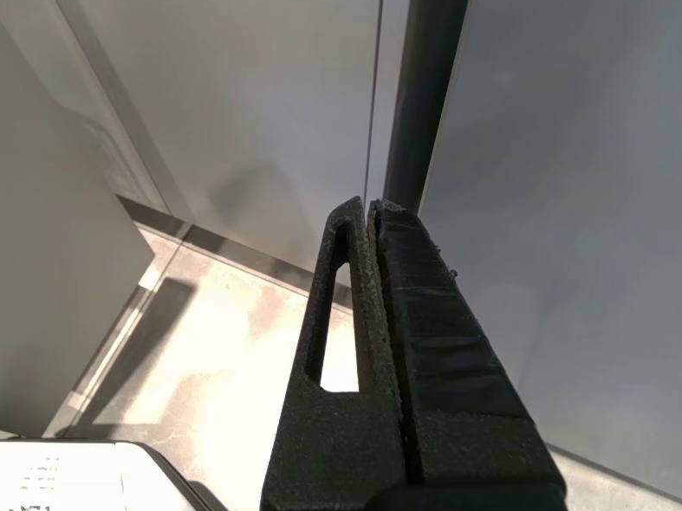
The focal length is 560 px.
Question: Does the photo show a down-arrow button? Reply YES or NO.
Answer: NO

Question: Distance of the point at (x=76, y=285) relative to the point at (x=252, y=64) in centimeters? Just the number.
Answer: 37.3

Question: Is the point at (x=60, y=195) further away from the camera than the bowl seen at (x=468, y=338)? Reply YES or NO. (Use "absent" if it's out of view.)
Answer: absent

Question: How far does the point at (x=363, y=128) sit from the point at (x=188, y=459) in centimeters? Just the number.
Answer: 55.8

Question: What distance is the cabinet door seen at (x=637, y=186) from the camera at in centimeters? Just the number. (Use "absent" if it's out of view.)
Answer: 28.7

